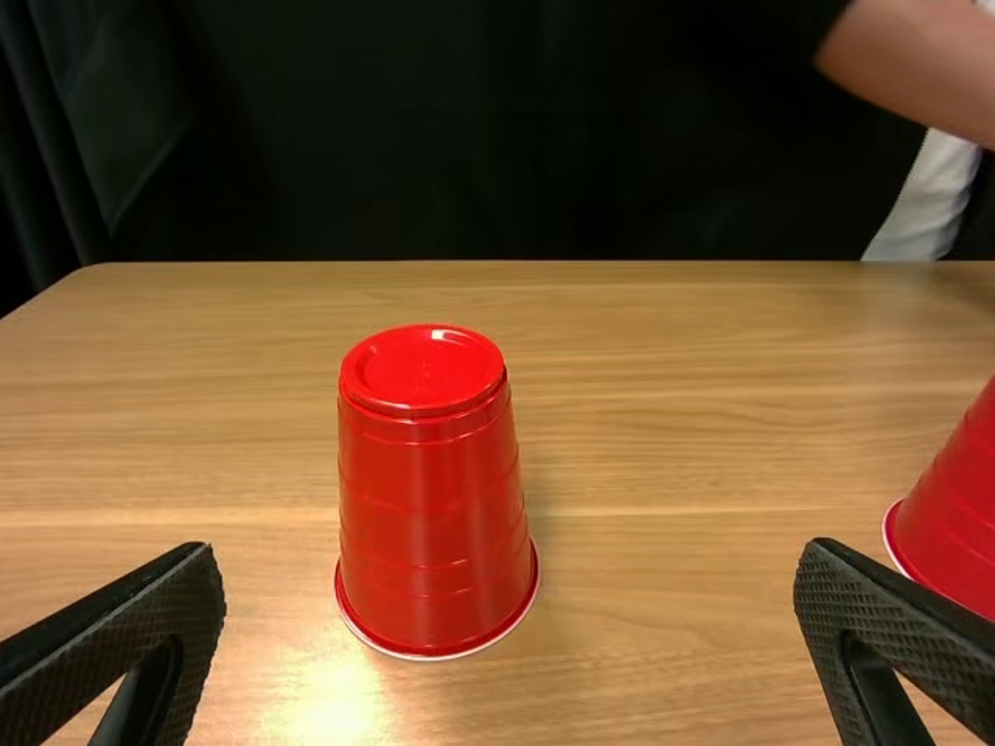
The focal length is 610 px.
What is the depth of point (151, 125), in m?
0.592
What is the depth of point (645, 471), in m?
0.345
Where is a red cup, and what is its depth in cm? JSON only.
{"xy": [437, 574], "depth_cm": 22.9}
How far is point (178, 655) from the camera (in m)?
0.071
